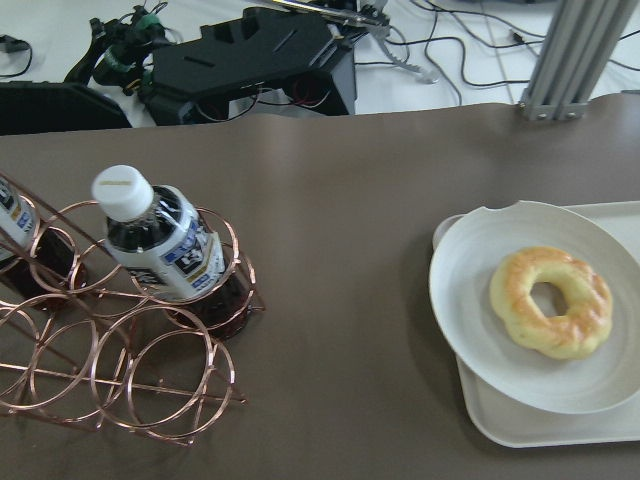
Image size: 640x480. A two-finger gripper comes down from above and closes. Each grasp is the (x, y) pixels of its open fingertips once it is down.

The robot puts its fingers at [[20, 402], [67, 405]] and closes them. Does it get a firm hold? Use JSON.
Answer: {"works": false, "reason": "off_balance"}

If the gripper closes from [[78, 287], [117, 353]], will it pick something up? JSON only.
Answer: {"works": false, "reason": "blocked"}

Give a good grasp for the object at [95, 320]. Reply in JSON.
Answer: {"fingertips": [[69, 362], [124, 359]]}

